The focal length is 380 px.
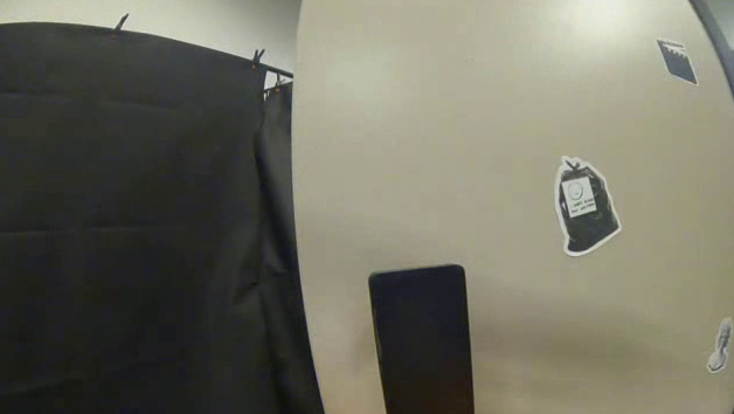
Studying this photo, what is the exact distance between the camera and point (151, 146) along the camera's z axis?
0.978m

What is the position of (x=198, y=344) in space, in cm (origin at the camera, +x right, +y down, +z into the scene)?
(-49.2, 40.3, 93.5)

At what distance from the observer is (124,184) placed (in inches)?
35.02

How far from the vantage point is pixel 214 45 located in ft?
4.799

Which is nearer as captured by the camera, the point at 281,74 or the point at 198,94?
the point at 198,94

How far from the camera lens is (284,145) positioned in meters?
1.307

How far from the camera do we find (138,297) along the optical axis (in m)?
0.847

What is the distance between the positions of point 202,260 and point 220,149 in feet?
1.365

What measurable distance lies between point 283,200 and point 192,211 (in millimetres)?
297

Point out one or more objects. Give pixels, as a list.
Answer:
- pale cabinet (509, 187)

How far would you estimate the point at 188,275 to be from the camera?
0.988 meters

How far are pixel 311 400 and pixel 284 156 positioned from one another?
90.1 cm

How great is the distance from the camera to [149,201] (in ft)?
3.111

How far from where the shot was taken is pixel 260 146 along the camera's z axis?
1.318 metres

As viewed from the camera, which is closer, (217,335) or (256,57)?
(217,335)

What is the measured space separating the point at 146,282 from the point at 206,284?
19.0cm

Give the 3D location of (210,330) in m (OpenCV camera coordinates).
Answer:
(-0.461, 0.372, 0.980)
